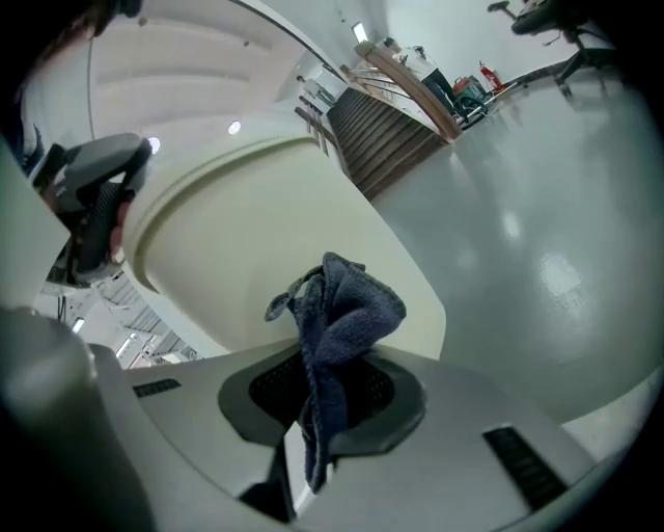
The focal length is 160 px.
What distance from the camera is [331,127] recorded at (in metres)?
3.387

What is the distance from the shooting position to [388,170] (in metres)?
1.580

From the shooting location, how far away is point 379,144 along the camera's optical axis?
6.037 ft

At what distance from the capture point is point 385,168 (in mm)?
1684

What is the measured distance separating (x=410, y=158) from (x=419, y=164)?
0.172 metres

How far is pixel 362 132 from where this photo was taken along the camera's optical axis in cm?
223.0

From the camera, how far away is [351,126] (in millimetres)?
2595

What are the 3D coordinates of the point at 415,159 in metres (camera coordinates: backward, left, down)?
(-1.393, -0.905, -1.088)

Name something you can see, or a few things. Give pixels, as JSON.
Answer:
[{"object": "dark blue cloth", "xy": [339, 307]}]

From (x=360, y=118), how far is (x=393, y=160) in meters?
1.748

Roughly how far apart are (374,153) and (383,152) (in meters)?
0.186

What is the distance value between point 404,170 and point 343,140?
1901 mm

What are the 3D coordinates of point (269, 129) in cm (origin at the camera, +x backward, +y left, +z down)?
(-177.7, 89.8, -189.5)

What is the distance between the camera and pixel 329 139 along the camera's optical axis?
113.69 inches

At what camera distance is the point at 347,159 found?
7.863ft
